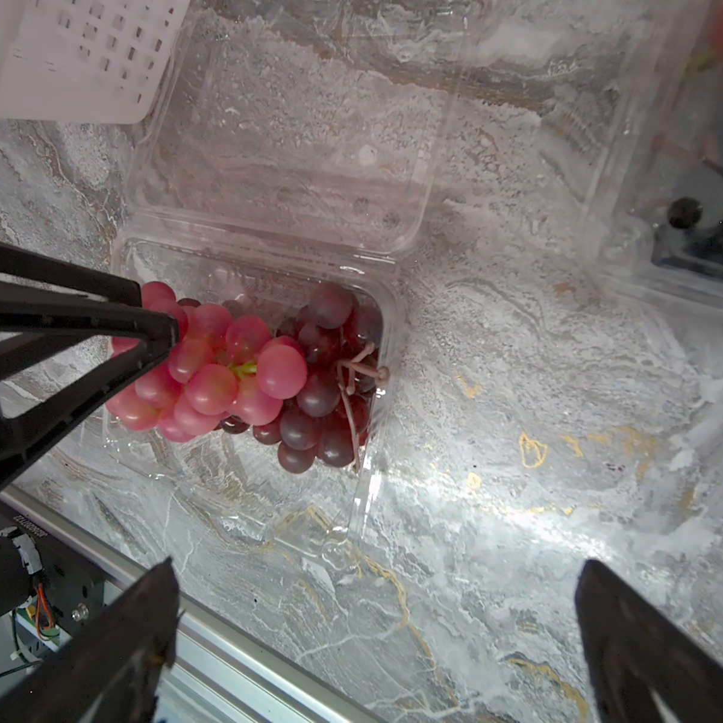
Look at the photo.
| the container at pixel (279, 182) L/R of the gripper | left |
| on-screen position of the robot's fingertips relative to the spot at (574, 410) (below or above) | below |
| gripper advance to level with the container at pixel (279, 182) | 7.7 inches |
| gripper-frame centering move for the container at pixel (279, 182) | 2.2 inches left / 2.6 inches up |
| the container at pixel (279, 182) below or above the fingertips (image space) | above |
